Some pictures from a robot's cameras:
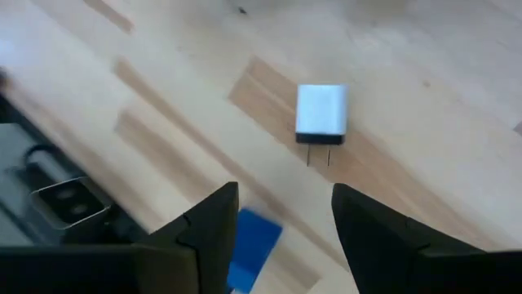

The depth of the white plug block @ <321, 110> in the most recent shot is 6 in.
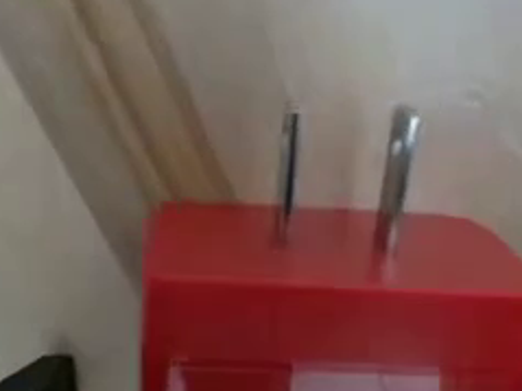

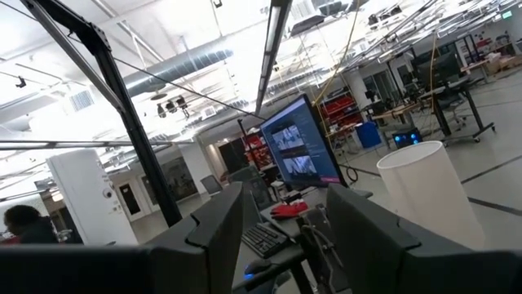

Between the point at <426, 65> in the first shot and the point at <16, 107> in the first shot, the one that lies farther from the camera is the point at <16, 107> in the first shot.
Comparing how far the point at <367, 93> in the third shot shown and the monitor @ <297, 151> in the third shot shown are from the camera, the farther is the point at <367, 93> in the third shot shown.
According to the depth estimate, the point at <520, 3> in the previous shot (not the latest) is 4 in from the camera.
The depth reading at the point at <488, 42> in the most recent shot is 201 in.
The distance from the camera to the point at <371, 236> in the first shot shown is 3 in.
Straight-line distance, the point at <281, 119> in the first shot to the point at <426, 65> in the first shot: 4 in.
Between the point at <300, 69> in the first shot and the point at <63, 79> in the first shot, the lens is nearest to the point at <300, 69> in the first shot.
